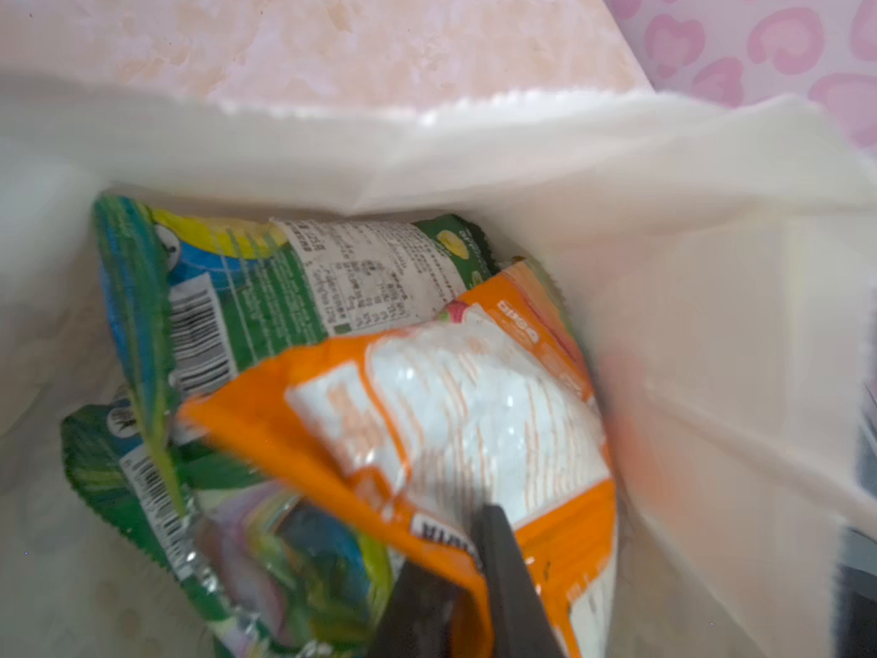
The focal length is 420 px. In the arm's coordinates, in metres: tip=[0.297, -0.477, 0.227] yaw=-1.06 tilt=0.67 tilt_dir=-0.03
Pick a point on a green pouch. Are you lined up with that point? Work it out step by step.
Green pouch: at (264, 298)
Spot straight below the gripper: (337, 396)
Offset right in the image ≈ -0.042 m
Offset up in the image ≈ 0.050 m
Image right, in the arm's axes = (cos(yaw), sin(yaw)) = (cos(-1.06), sin(-1.06)) = (0.489, -0.872)
Image up, in the arm's axes = (-sin(yaw), cos(yaw)) = (0.872, 0.489)
Move = offset right × image right + offset up × image up = -0.042 × (0.489, -0.872) + 0.050 × (0.872, 0.489) = (0.023, 0.061) m
Goal = tip + move = (0.297, -0.477) + (0.023, 0.061) = (0.320, -0.416) m
Length of the move = √(0.023² + 0.061²) = 0.065 m
Lined up (within 0.02 m)? 0.065 ≥ 0.02, so no
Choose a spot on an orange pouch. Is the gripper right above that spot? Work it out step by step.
Orange pouch: at (446, 411)
Spot straight below the gripper: (337, 396)
Offset right in the image ≈ -0.006 m, after correcting for the viewing angle (in raw pixels, the point is right of the landing spot)
Offset up in the image ≈ 0.026 m, after correcting for the viewing angle (in raw pixels, the point is below the landing spot)
Image right, in the arm's axes = (cos(yaw), sin(yaw)) = (cos(-1.06), sin(-1.06)) = (0.489, -0.872)
Image up, in the arm's axes = (-sin(yaw), cos(yaw)) = (0.872, 0.489)
Move = offset right × image right + offset up × image up = -0.006 × (0.489, -0.872) + 0.026 × (0.872, 0.489) = (0.020, 0.018) m
Goal = tip + move = (0.297, -0.477) + (0.020, 0.018) = (0.317, -0.459) m
Length of the move = √(0.020² + 0.018²) = 0.027 m
Lined up (within 0.02 m)? 0.027 ≥ 0.02, so no
